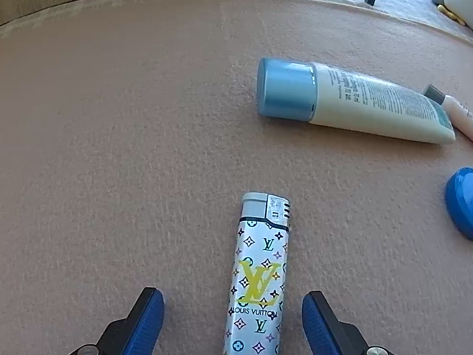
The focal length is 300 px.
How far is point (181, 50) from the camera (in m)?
0.199
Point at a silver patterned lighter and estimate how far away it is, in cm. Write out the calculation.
Pixel: (256, 286)
Edges: (231, 282), (284, 288)
Size in the image = sqrt((284 - 231)^2 + (288 - 282)^2) = 53 px
True size: about 2.3 cm
Distance from the camera = focal length * true size / size in the image = 300 * 2.3 / 53 = 13.0 cm
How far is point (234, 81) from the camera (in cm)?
18.6
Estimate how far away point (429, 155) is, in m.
0.173
